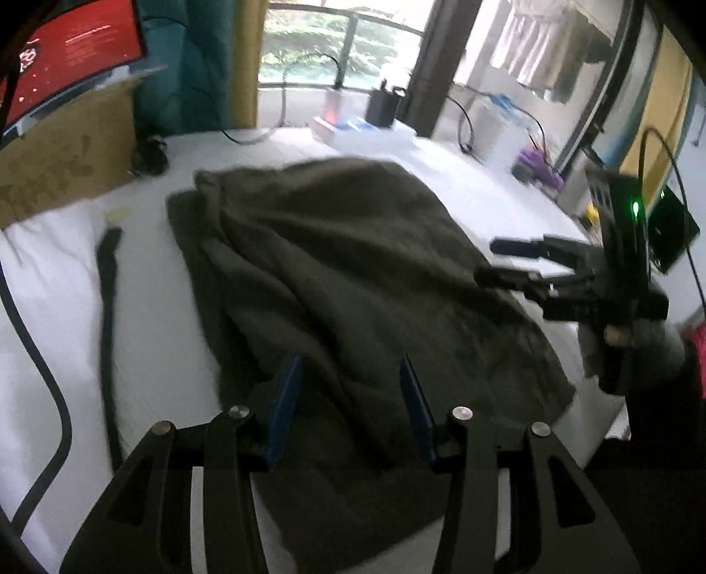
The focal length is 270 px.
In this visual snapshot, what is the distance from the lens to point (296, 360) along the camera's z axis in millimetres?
110

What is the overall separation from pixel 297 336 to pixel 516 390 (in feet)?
0.560

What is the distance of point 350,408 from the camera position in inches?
5.41

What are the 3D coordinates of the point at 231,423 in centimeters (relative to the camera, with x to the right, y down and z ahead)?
(-3.6, 3.9, 6.9)

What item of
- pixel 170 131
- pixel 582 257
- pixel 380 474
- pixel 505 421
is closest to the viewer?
pixel 380 474

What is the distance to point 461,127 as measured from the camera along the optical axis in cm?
48.8

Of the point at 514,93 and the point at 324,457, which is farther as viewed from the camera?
the point at 514,93

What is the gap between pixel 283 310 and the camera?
158 mm

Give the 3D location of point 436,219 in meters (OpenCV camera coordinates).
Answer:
(0.087, -0.074, 0.261)

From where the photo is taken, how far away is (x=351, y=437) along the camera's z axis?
5.20 inches

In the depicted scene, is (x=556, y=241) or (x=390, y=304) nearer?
(x=390, y=304)

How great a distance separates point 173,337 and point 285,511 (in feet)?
0.428

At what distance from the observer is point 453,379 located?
16.7 centimetres

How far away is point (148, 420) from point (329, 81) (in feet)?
7.009

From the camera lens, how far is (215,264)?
0.166 m

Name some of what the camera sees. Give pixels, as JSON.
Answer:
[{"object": "black strap", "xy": [107, 317]}]

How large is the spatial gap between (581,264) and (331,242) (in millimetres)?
225

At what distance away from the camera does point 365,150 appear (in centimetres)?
38.5
